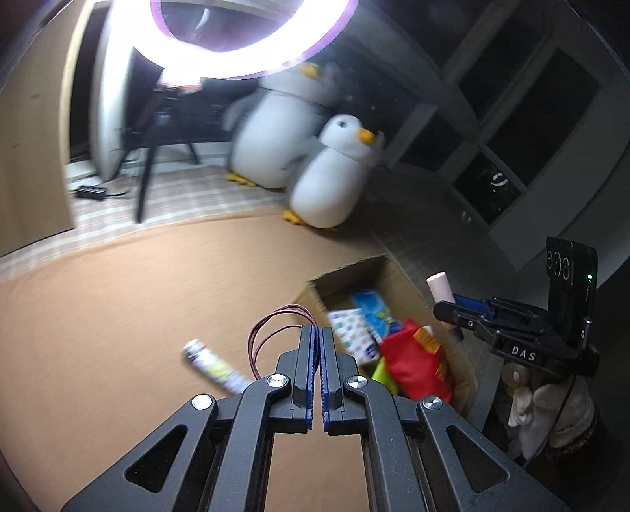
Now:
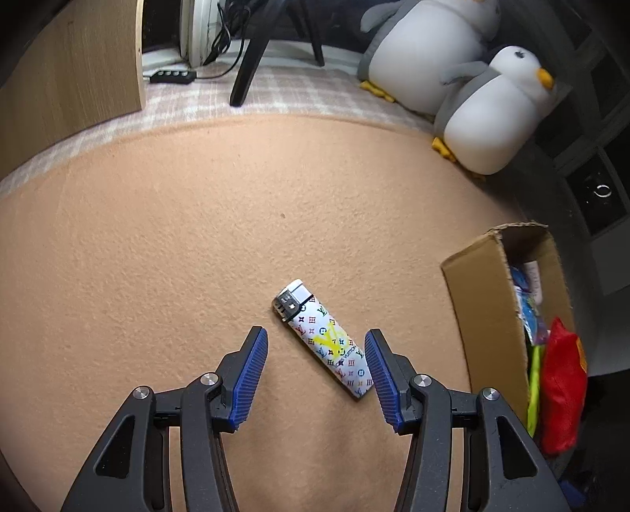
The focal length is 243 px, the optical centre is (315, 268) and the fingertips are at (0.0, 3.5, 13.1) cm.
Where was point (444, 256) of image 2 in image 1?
[288, 304]
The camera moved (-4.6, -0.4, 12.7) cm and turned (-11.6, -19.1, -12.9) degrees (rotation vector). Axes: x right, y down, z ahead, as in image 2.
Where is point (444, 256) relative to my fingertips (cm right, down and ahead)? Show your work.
In image 1: (288, 304)
Lens distortion: too large to triangulate
Depth ≈ 21.3 cm
Right of the camera ≈ 12.5 cm
Down from the camera ≈ -1.1 cm
Offset = (right, down, depth) - fingertips = (12.5, -1.1, 21.3) - (0.0, 3.5, 13.1) = (12.5, -4.6, 8.2) cm
Is that point where the fingertips would close? no
